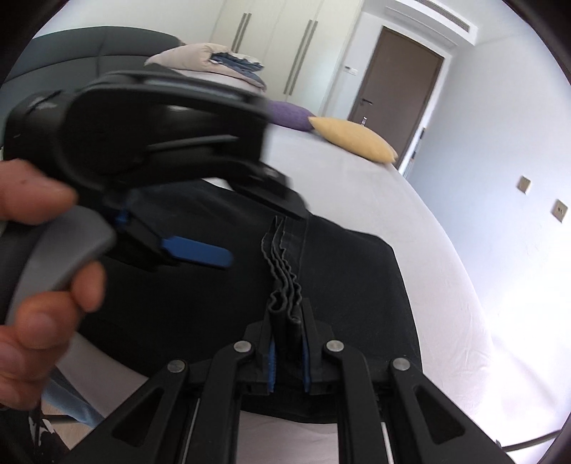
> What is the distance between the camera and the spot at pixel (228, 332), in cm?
17.7 cm
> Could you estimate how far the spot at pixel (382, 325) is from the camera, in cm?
22.4 cm
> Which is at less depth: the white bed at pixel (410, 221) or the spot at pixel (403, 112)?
the white bed at pixel (410, 221)
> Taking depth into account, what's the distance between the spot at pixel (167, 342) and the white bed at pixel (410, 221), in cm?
59.1 cm
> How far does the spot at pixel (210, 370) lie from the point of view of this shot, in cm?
6.6 cm
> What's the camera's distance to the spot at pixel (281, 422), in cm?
13.6 cm
